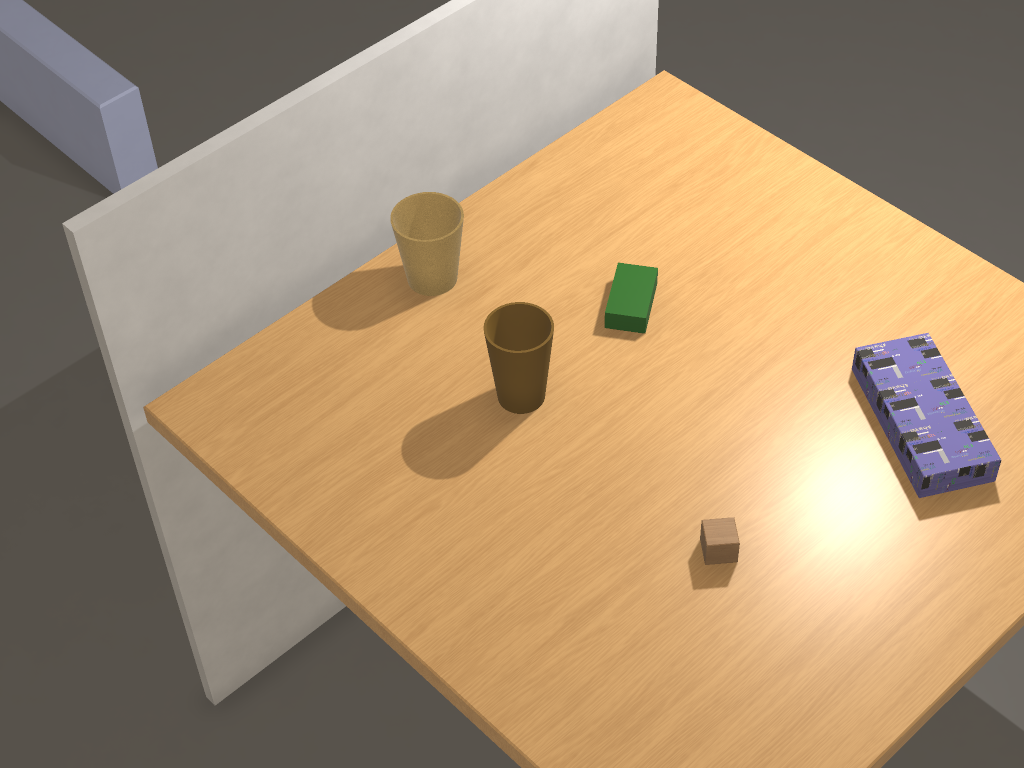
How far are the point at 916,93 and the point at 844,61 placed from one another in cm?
16.1

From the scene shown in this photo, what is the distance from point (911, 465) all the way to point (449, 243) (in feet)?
1.87

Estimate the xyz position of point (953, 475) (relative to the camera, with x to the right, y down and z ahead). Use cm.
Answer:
(45.8, 9.5, 176.7)

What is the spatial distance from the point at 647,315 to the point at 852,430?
0.27 metres

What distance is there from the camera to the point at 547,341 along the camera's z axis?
1.80m

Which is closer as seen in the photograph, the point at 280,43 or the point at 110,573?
the point at 110,573

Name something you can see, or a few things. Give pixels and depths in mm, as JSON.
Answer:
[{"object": "cup", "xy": [519, 368], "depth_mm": 1810}, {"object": "box", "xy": [925, 415], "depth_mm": 1811}]

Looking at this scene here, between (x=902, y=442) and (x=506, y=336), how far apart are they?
1.437 feet

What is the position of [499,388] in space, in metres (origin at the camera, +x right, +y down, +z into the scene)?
(-0.014, 0.005, 1.858)

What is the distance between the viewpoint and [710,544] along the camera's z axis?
5.610 feet

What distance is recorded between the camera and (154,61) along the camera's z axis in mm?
3390

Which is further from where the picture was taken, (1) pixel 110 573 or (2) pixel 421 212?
(1) pixel 110 573

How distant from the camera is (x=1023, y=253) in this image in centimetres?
295.3

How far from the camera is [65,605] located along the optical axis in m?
2.52

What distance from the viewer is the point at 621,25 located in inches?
86.60

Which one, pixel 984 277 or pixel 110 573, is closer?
pixel 984 277

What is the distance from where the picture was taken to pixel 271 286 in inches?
78.21

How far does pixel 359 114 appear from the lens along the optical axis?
1.93 metres
